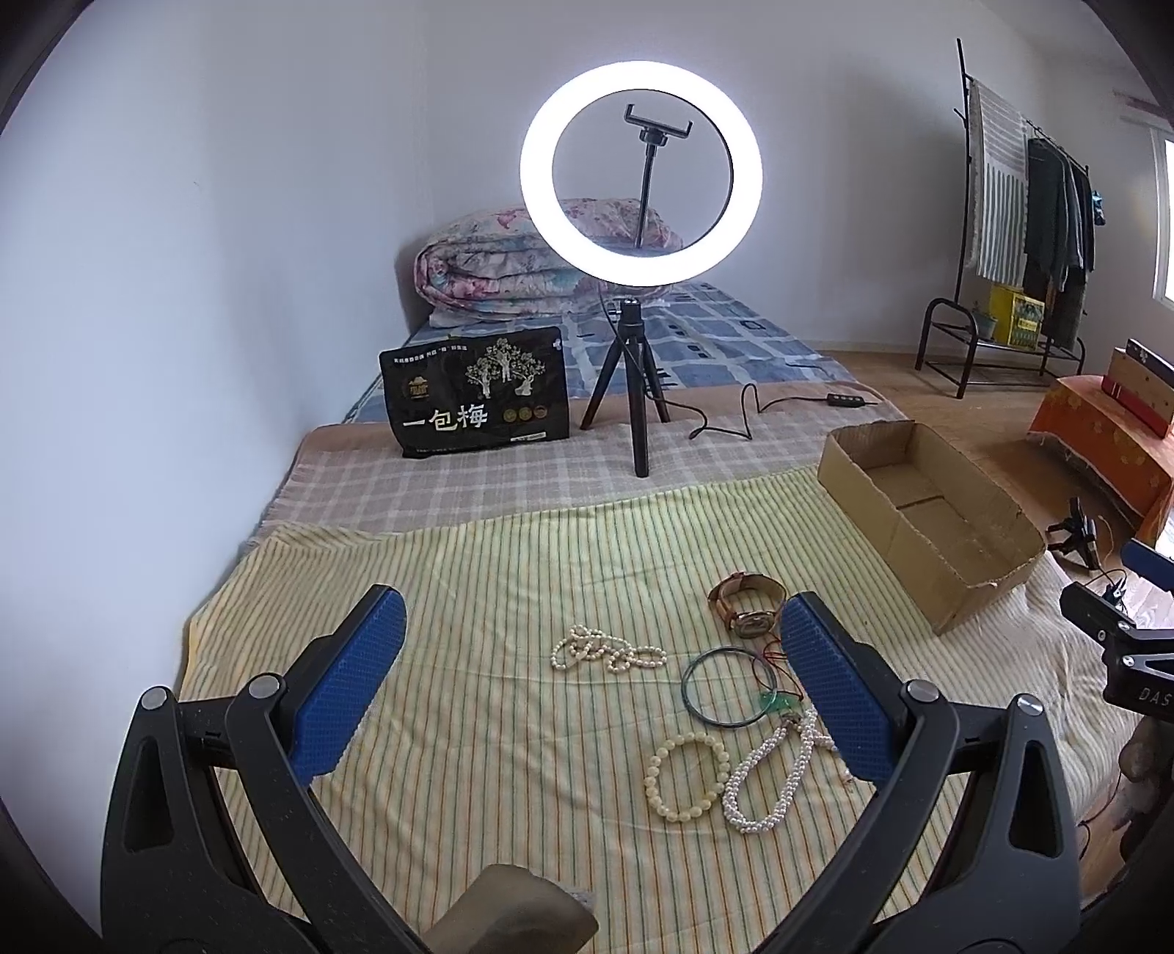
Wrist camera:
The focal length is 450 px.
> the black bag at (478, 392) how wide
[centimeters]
The width of the black bag at (478, 392) is 14.4 cm.
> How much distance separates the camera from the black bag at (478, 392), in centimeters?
The range from the camera to the black bag at (478, 392) is 55.4 cm.
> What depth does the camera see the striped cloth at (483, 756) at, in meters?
The striped cloth at (483, 756) lies at roughly 0.249 m from the camera.
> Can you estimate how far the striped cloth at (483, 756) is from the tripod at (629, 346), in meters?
Between the tripod at (629, 346) and the striped cloth at (483, 756), the distance is 0.441 m.
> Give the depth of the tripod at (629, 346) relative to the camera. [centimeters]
In camera coordinates, the tripod at (629, 346) has a depth of 51.4 cm.
